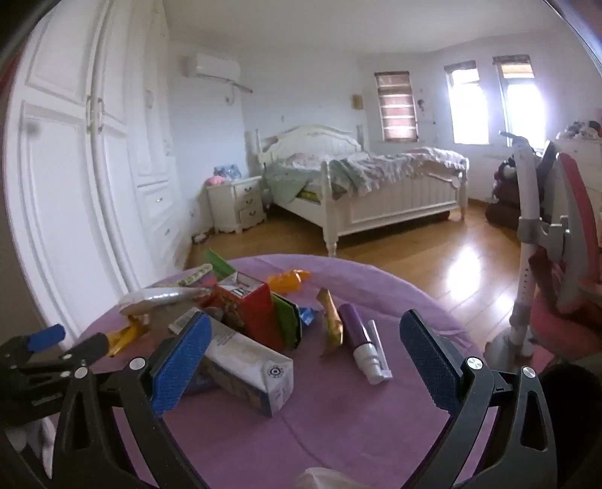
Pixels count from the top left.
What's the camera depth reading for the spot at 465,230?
6.7 feet

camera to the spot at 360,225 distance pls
6.4 feet

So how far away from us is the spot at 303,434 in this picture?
0.5 feet

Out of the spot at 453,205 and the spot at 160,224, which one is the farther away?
the spot at 453,205

